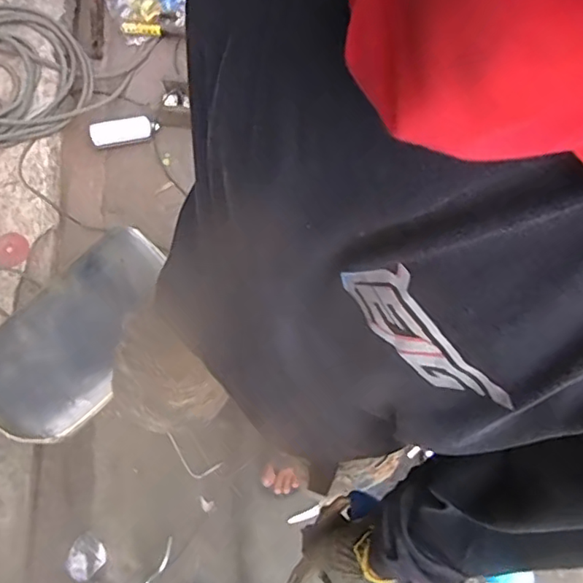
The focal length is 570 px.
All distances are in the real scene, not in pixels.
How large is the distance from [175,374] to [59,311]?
0.458 meters

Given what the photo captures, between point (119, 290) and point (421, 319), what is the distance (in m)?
0.949

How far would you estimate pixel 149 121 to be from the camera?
1.526m

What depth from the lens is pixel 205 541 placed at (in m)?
1.220

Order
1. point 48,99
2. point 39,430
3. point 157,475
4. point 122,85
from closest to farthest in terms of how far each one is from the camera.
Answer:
point 39,430
point 157,475
point 48,99
point 122,85

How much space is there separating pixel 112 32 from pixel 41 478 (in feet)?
3.956

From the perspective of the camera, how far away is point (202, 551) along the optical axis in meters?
1.213

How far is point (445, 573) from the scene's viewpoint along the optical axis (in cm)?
46.5

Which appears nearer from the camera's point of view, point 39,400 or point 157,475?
point 39,400

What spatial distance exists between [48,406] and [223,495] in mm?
461

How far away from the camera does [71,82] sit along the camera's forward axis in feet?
4.797

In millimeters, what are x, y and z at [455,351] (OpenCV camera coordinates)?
(68, 25, 241)

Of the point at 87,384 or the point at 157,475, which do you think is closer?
the point at 87,384

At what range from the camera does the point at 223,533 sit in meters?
1.226

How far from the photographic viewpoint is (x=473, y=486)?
351mm

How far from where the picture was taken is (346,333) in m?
0.321

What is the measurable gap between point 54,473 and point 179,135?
3.014 ft

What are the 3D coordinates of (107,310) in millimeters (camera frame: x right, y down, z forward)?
(-361, 38, 1088)

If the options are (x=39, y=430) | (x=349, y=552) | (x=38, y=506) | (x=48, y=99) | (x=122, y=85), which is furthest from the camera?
(x=122, y=85)

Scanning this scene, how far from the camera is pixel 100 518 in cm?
122.4

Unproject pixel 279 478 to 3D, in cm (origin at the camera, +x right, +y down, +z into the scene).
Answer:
(-2.7, 40.9, 121.9)

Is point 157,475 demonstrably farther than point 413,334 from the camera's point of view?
Yes

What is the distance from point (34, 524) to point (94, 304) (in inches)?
19.91
